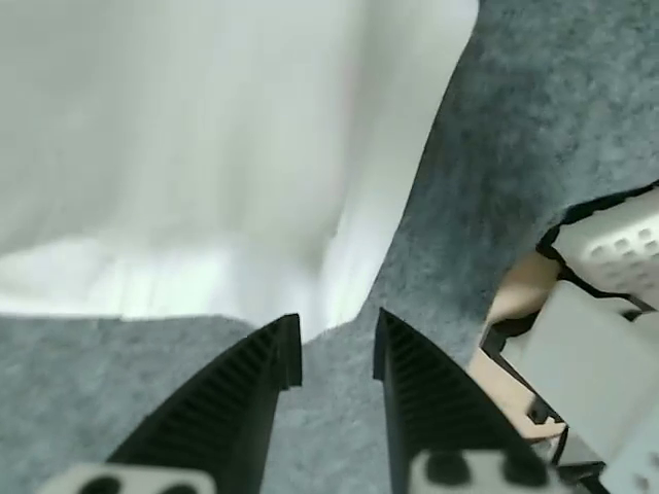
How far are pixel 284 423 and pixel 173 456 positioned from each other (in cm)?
11.3

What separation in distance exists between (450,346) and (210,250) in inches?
4.05

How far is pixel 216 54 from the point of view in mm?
124

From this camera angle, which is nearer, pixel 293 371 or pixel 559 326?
pixel 293 371

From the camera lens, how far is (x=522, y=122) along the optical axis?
0.153 metres

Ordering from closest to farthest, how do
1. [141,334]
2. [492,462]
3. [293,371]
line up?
[492,462] < [293,371] < [141,334]

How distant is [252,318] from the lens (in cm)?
15.8

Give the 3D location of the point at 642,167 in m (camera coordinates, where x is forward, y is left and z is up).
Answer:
(0.167, -0.113, 0.029)

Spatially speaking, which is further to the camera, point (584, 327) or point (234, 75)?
point (584, 327)

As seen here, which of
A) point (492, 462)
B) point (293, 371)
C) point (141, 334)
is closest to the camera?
point (492, 462)

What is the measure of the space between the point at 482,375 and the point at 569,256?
67mm

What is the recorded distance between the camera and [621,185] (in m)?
0.170

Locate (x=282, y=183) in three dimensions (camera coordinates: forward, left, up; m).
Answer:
(0.141, 0.014, 0.020)

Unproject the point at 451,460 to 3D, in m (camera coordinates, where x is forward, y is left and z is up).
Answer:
(0.077, -0.020, -0.035)

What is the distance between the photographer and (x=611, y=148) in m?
0.162

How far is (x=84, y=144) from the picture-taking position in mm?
122

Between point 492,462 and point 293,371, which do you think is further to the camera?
point 293,371

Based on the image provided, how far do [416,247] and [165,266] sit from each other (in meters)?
0.082

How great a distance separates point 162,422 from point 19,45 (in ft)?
0.305

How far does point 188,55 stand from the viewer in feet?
0.401

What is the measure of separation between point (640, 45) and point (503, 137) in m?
0.056

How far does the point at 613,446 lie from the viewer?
5.55 inches

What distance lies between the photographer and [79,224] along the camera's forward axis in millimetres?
131
